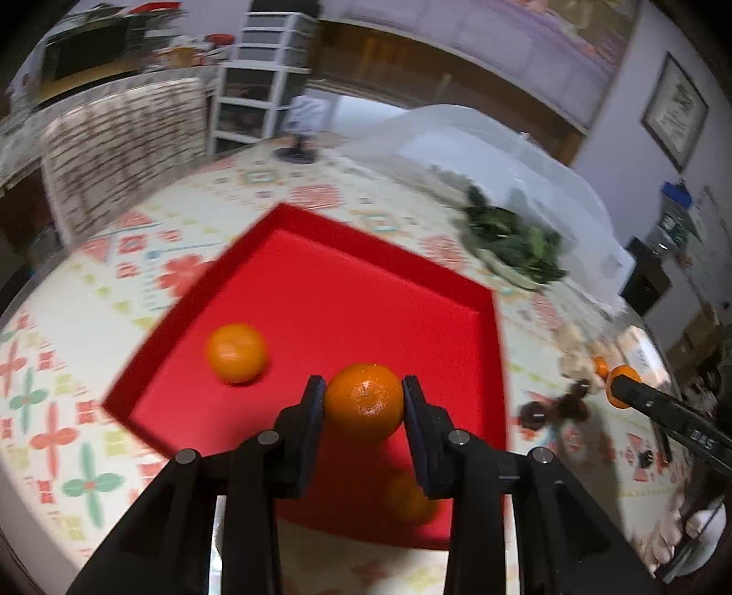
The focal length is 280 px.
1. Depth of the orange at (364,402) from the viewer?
103 mm
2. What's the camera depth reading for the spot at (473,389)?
219 mm
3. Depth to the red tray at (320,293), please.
235 mm
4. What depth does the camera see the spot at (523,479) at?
62 mm
